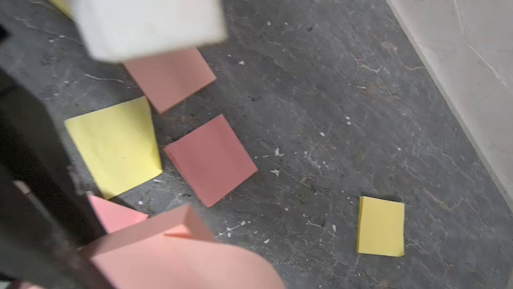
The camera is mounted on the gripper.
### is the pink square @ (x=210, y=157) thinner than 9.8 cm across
yes

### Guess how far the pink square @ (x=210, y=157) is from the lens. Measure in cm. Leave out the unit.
32.1

